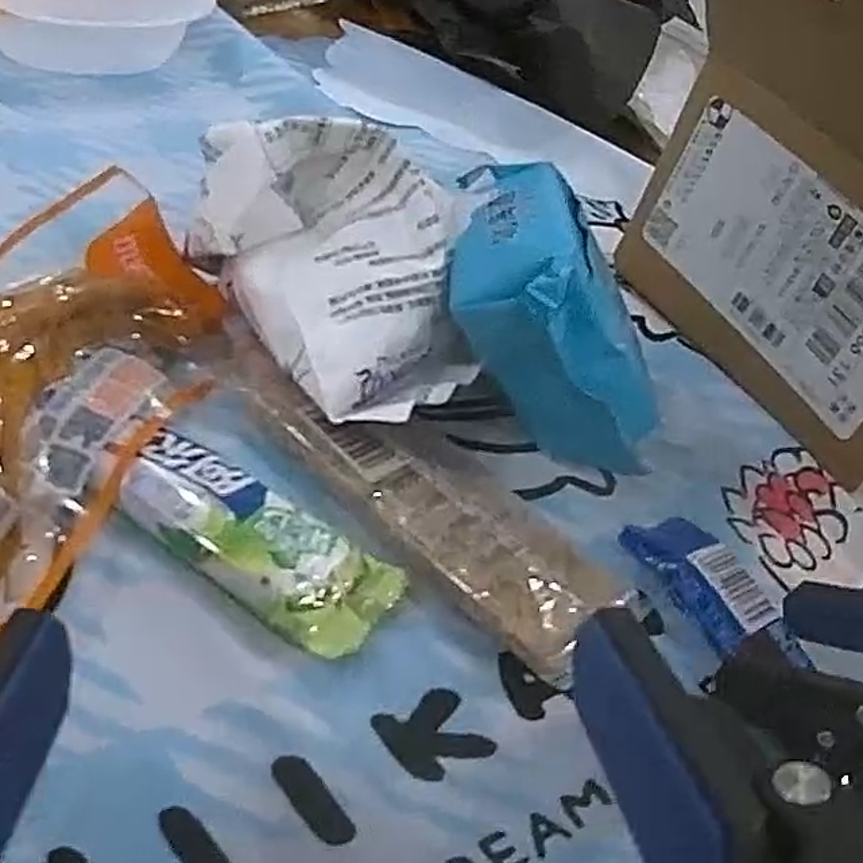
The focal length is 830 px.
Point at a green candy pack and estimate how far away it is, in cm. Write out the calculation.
Pixel: (260, 526)
Edges: (129, 466), (375, 625)
Size in the image = sqrt((375 - 129)^2 + (625 - 466)^2) = 293 px
Actual size ≈ 7.1 cm
Distance = focal length * actual size / size in the image = 830 * 7.1 / 293 = 20.1 cm
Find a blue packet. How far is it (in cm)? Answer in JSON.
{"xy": [544, 324], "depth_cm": 20.9}
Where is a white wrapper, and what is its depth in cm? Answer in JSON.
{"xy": [328, 256], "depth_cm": 24.4}
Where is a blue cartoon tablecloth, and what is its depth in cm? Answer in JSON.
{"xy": [193, 836], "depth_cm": 14.7}
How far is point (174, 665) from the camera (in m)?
0.176
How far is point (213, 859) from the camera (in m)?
0.144
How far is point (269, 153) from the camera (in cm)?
24.0
